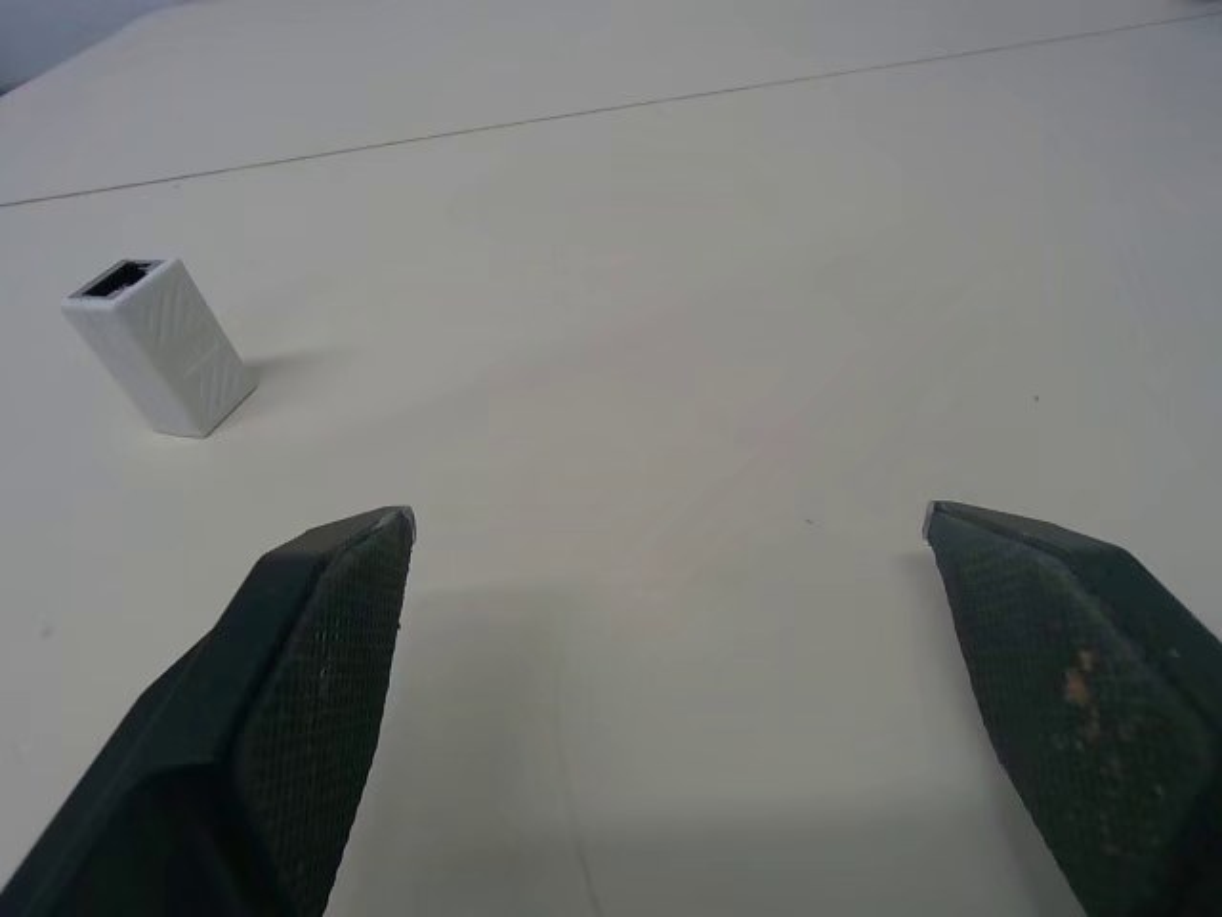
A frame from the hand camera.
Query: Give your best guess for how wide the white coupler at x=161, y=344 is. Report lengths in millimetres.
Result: 25 mm
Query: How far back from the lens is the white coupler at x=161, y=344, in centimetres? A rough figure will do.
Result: 16 cm
